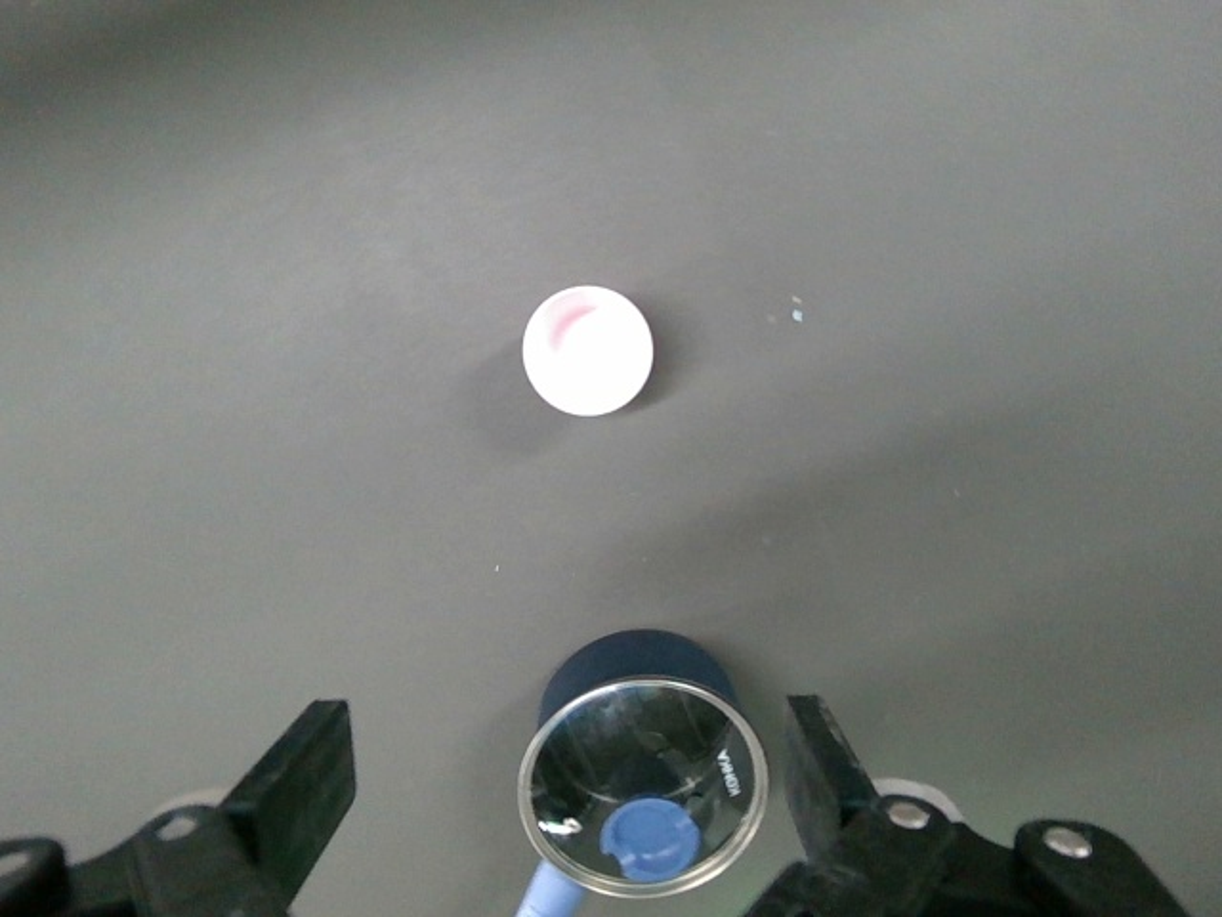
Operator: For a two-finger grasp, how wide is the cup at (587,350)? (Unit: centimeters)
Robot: 8.1 centimeters
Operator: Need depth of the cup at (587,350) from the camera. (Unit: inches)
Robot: 19.4 inches
